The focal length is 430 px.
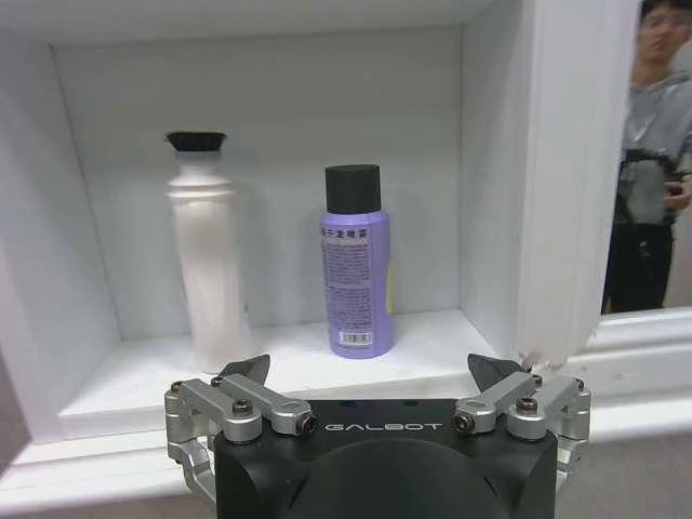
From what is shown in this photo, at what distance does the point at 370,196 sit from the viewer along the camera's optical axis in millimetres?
259

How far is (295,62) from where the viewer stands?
0.917ft

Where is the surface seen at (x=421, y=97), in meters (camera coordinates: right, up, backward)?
(0.051, 0.116, -0.294)

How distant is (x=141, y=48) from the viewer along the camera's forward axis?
267 millimetres

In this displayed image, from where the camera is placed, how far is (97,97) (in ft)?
0.899

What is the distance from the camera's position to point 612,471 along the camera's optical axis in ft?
1.355

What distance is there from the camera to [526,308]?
227 millimetres

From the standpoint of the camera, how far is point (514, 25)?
20.6 cm

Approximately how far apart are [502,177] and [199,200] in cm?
17.1

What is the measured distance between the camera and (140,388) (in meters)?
0.262

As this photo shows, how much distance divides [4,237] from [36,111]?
8.2 cm

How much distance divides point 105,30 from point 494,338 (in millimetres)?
290

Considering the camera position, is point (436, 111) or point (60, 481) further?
point (436, 111)

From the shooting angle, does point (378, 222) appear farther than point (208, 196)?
Yes

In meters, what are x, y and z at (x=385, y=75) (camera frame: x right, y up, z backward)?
(0.025, 0.129, -0.287)

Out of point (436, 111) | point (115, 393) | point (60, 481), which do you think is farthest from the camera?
point (436, 111)

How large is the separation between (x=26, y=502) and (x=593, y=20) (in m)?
0.364

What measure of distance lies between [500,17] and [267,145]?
0.161 meters

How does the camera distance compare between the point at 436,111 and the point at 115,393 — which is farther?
the point at 436,111

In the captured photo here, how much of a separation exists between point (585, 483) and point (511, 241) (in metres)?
0.326

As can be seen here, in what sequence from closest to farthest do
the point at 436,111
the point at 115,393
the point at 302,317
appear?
the point at 115,393, the point at 436,111, the point at 302,317

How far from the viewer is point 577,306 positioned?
22.9cm

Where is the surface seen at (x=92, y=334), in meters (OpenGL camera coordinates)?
(-0.170, -0.046, -0.280)
